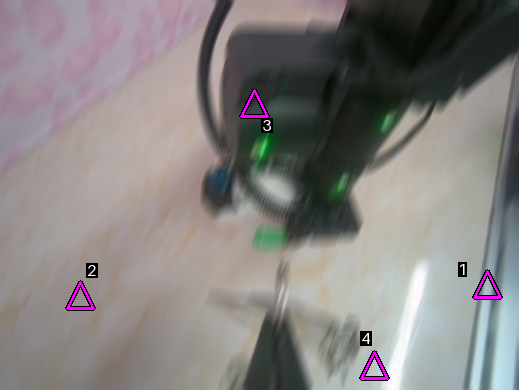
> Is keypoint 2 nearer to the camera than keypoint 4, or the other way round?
keypoint 4
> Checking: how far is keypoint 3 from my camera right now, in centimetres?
12.3
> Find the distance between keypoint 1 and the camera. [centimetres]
27.6
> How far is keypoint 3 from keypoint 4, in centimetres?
28.3
